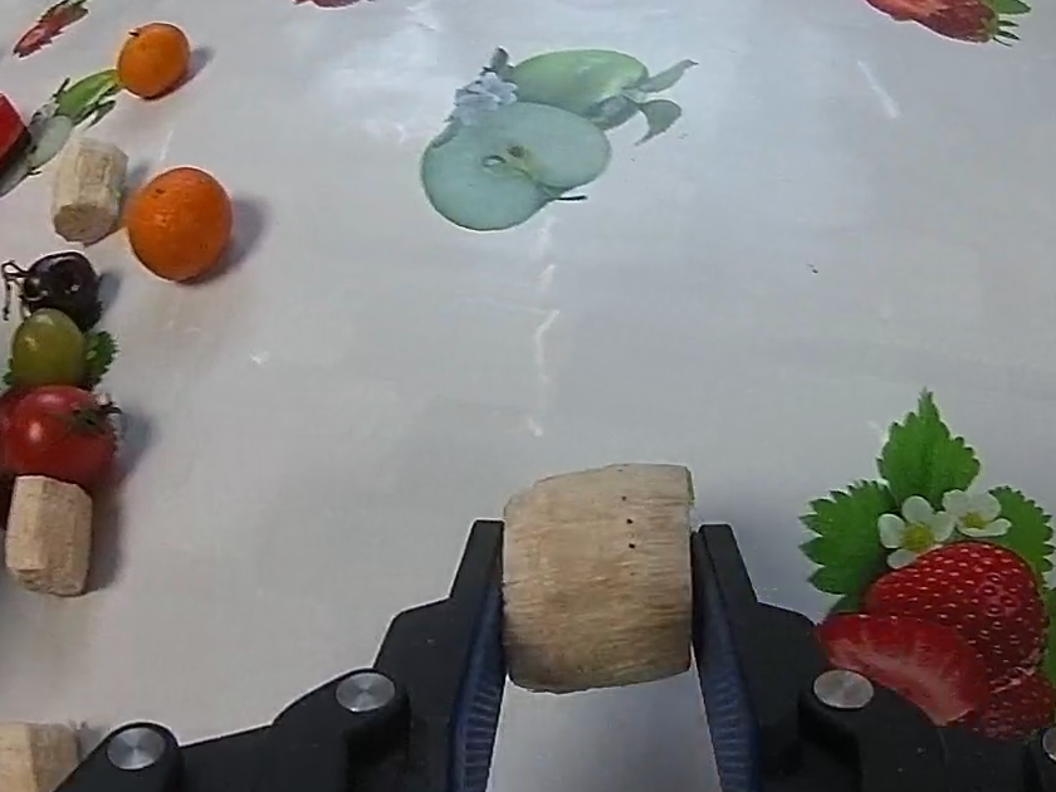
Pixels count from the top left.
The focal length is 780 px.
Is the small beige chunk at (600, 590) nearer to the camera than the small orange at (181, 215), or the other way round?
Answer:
The small beige chunk
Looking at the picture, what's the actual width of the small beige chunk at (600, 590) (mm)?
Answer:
26 millimetres
